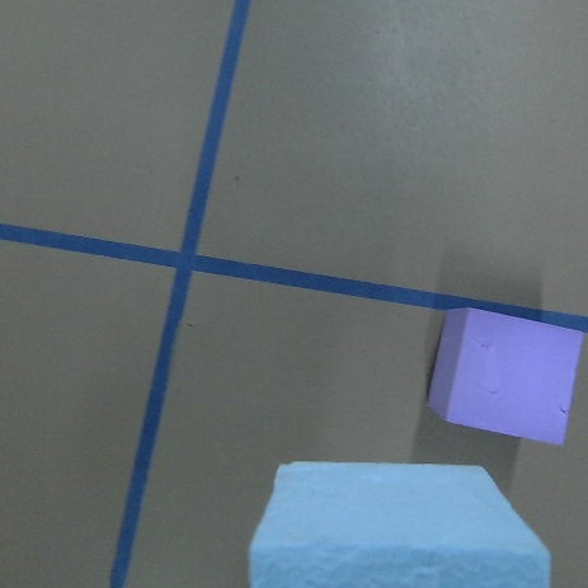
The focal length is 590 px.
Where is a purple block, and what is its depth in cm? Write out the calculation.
Pixel: (503, 379)
Endpoints: (437, 360), (572, 388)
Size in the image = sqrt((572 - 437)^2 + (388 - 360)^2) = 138 px
Actual size ≈ 7.4 cm
Depth = focal length * actual size / size in the image = 590 * 7.4 / 138 = 31.6 cm
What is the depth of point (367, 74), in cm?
37.6
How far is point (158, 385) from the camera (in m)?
0.357
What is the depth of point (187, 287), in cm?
36.2
